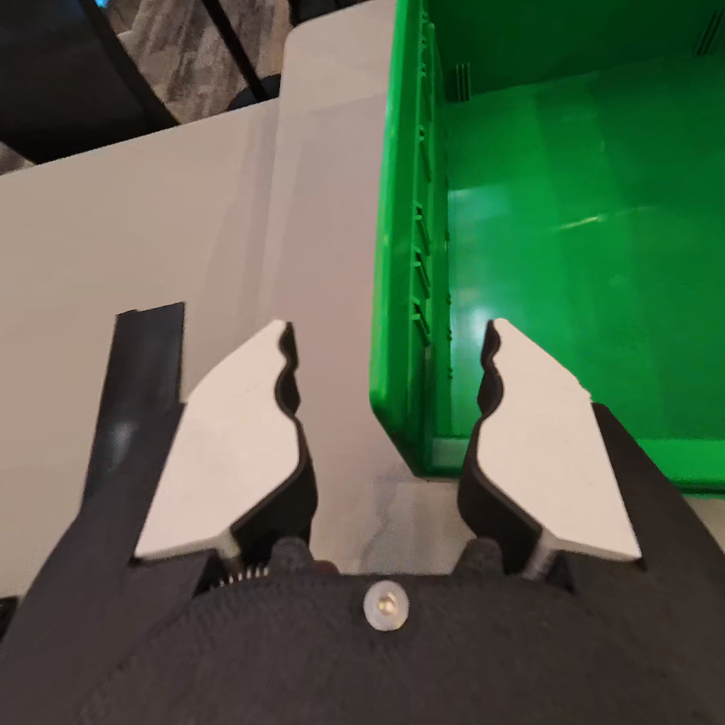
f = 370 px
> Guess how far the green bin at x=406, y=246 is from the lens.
13.3 cm
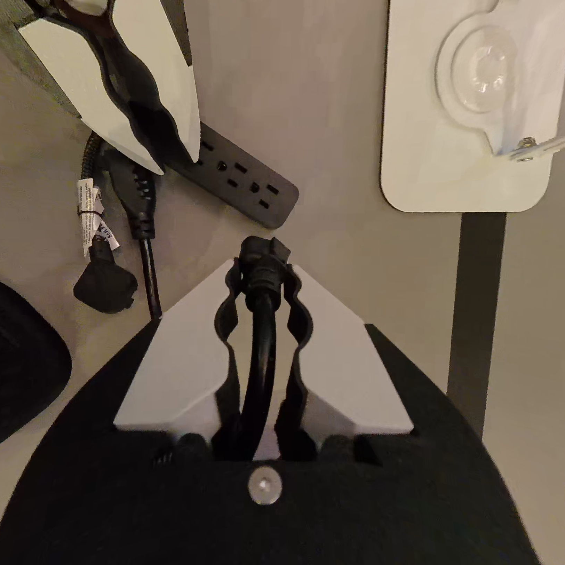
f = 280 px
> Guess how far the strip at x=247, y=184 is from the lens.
21.6 cm
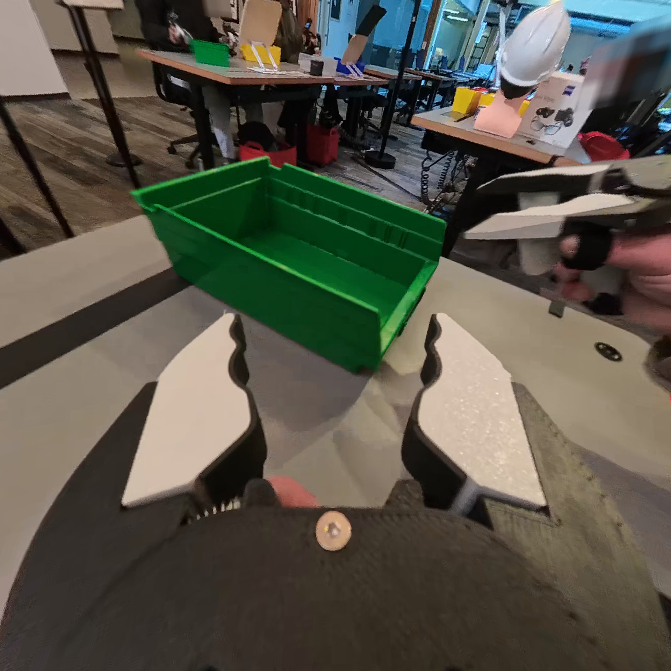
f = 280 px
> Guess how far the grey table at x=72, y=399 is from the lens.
23.8 cm
